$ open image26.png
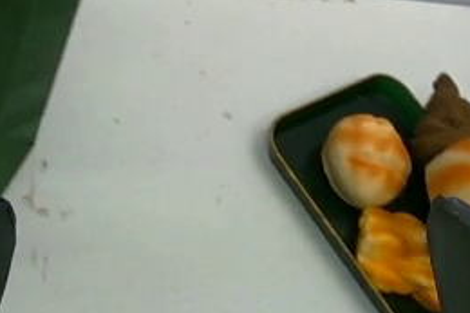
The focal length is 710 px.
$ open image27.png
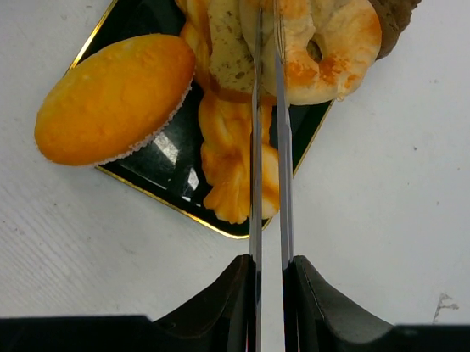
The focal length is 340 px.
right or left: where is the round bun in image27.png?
left
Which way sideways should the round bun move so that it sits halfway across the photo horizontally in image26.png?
left
